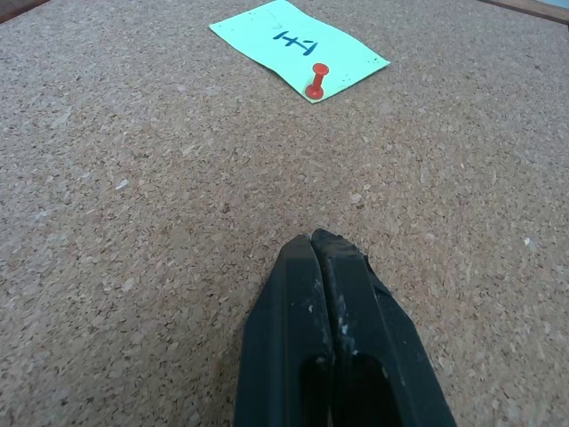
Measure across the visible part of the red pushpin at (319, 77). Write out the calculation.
Physical span ≈ 1.5 cm
Edge pixels: (311, 99), (324, 64)
Span in pixels = √((324 - 311)² + (99 - 64)²) = 37 px
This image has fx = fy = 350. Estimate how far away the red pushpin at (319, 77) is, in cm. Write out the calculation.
Distance from the camera = focal length × physical span / span in pixels = 350 × 1.5 / 37 = 14.2 cm
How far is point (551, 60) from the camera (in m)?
0.187
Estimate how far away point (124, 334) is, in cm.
8.8
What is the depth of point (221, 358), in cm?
8.7
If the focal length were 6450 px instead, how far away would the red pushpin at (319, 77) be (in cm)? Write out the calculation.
Distance from the camera = focal length × physical span / span in pixels = 6450 × 1.5 / 37 = 261.5 cm
